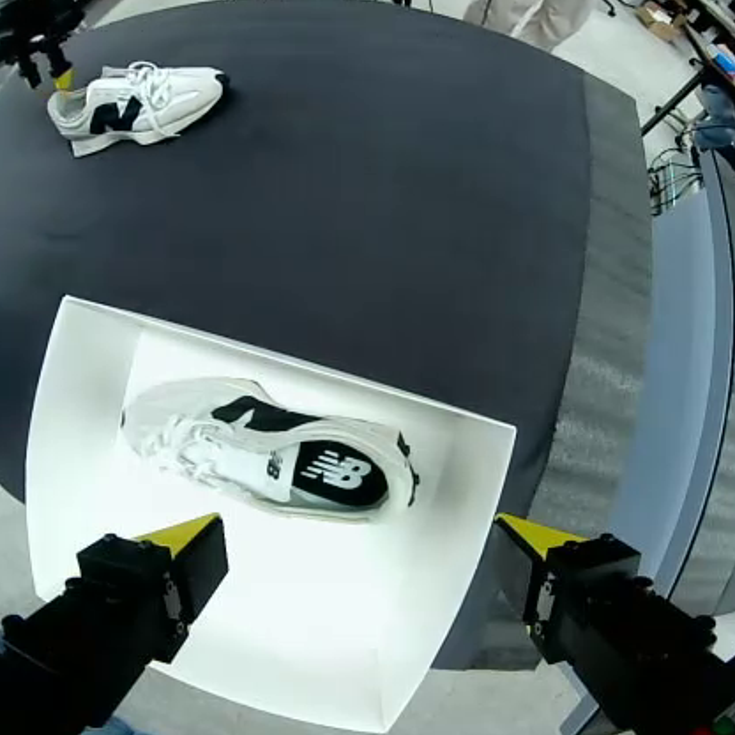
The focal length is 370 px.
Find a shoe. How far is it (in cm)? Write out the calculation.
Position in the image: (212, 431)
Opposite edges: (252, 502), (284, 408)
Apparent size = √((284 - 252)² + (502 - 408)²) = 99 px
Physical size ≈ 8.3 cm
Distance from the camera = focal length × physical size / apparent size = 370 × 8.3 / 99 = 31.0 cm
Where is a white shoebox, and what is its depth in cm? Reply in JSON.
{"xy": [322, 628], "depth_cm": 36.2}
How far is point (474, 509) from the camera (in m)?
0.260
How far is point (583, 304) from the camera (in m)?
0.387
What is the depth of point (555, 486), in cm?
37.8
